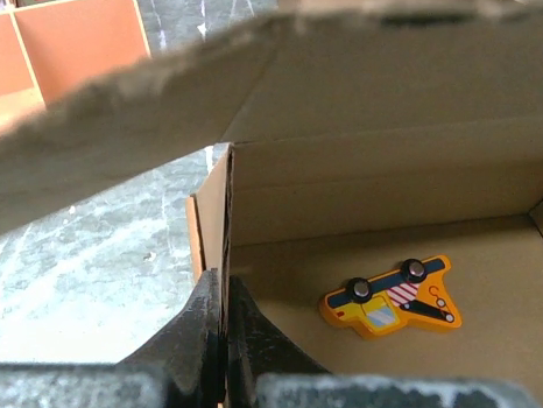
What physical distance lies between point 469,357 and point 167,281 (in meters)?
0.19

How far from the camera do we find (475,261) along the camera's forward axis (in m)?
0.32

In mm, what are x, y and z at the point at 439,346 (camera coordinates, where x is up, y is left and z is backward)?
(-87, -102, -280)

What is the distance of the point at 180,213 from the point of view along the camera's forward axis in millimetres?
323

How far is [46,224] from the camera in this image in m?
0.30

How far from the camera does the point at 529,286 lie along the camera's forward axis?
12.29 inches

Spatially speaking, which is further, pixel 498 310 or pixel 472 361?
pixel 498 310

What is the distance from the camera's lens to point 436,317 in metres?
0.28

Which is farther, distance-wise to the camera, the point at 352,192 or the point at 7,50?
the point at 7,50

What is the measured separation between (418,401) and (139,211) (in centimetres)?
30.4

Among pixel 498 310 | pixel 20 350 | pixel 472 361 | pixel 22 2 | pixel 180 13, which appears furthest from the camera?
pixel 180 13

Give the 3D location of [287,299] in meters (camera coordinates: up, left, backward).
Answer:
(-0.060, -0.010, -0.285)

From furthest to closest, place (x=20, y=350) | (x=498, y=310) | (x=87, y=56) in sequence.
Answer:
(x=87, y=56), (x=498, y=310), (x=20, y=350)

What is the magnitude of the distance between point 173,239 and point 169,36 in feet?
0.76

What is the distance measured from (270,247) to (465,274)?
13.0 cm

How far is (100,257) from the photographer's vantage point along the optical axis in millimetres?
295

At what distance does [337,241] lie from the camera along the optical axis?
1.027 ft

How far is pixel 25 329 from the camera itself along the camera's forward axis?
26.0 centimetres

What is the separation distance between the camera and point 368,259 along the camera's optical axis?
1.004 feet

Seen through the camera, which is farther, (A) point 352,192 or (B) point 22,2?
(B) point 22,2

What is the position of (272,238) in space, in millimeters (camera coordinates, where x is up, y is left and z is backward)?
(-23, 0, -305)

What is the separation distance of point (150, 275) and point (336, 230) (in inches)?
5.02

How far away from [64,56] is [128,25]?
5.4 centimetres
